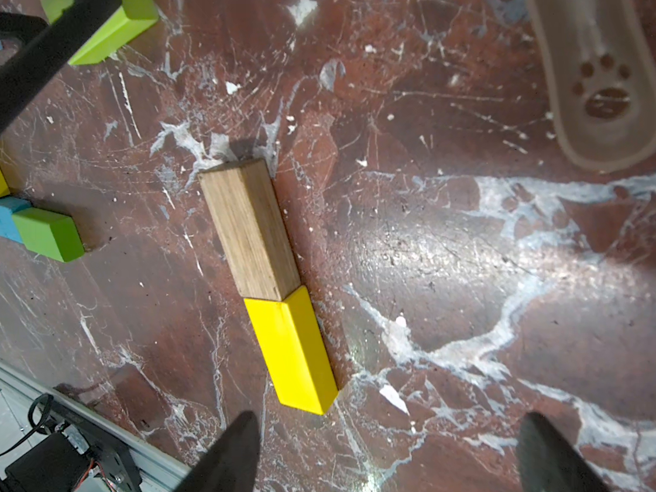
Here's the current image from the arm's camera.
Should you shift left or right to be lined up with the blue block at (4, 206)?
Left, as far as I can tell.
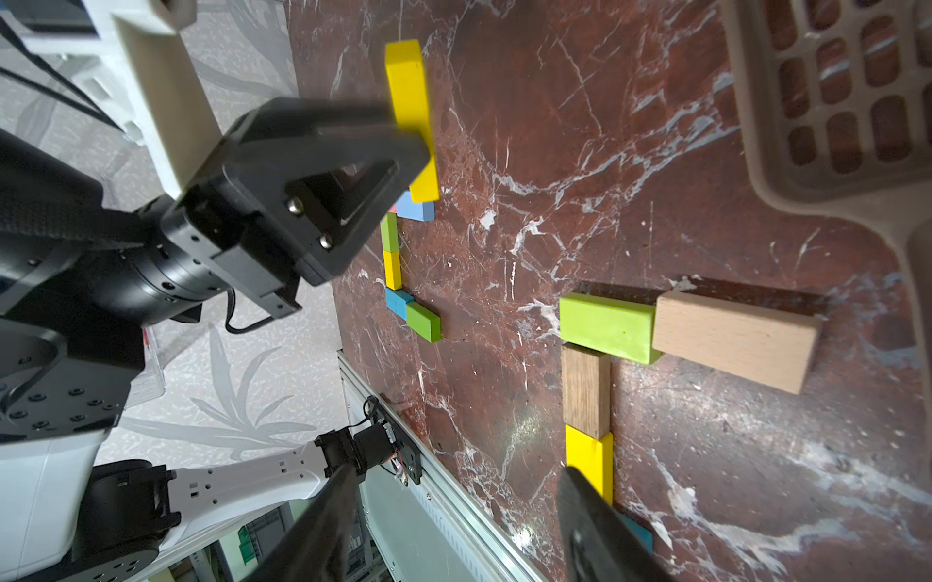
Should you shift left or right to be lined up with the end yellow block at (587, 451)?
Right, as far as I can tell.
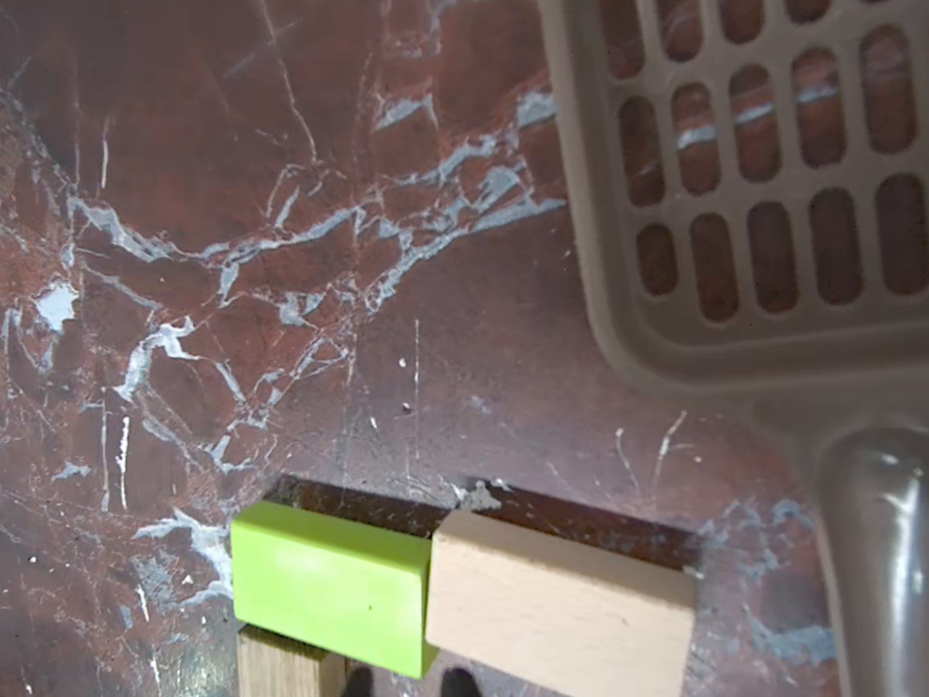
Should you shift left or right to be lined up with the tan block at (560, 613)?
Right, as far as I can tell.
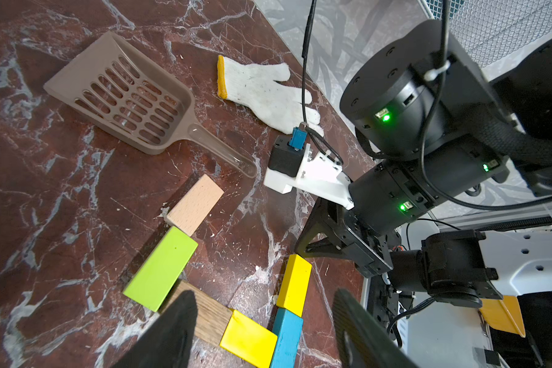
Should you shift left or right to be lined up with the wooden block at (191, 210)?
Left, as far as I can tell.
